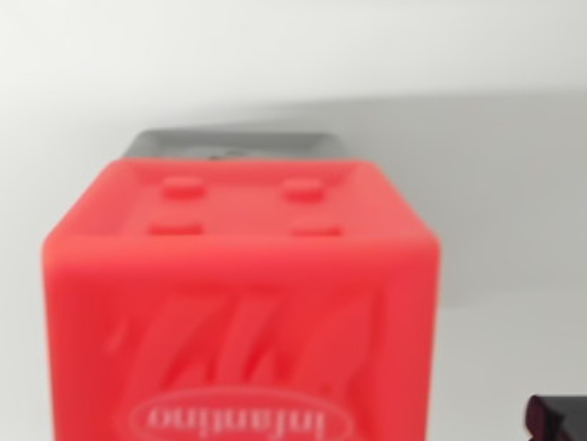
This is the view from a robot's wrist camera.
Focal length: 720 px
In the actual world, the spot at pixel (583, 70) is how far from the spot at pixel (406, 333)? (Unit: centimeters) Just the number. 13.0
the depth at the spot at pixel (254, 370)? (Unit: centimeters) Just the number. 10.5
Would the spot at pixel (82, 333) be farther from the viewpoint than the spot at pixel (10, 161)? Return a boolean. false
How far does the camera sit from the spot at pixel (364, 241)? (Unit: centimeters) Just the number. 10.3
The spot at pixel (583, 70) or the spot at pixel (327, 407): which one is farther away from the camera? spot at pixel (583, 70)
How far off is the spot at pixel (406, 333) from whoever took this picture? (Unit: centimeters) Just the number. 10.5
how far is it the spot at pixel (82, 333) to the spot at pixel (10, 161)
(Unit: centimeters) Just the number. 11.6
